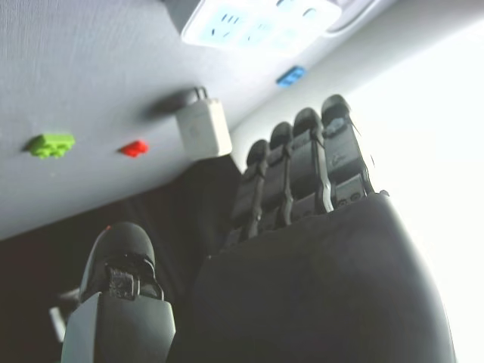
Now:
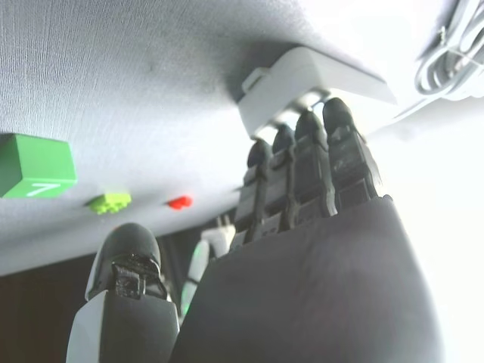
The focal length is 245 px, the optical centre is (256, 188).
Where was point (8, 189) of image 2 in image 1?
out of view
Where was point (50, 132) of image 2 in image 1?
out of view
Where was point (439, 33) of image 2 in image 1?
out of view
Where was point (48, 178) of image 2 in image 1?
out of view
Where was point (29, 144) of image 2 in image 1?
out of view
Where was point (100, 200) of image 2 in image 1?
[40, 142]
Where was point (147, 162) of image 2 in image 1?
[80, 87]
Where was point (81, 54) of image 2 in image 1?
out of view
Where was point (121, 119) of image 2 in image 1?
[32, 17]
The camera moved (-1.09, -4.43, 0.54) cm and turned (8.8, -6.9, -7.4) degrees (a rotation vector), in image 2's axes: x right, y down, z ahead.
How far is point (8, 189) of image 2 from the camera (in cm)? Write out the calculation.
Match in image 1: out of view, so can't triangulate
Depth by eye ≈ 12.1 cm
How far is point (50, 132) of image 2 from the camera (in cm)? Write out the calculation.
Match in image 1: out of view, so can't triangulate
Depth by eye ≈ 13.5 cm
